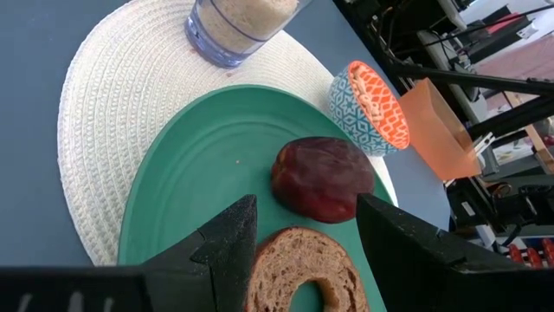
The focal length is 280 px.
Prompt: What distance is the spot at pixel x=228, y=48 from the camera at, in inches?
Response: 9 inches

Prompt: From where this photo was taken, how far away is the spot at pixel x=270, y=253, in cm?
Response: 17 centimetres

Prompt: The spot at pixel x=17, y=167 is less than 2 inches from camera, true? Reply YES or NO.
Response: NO

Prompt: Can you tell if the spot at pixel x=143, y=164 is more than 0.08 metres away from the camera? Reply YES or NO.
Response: YES

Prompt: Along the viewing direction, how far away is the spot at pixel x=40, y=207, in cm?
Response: 13 centimetres

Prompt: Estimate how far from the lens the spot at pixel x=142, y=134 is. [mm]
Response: 180 millimetres

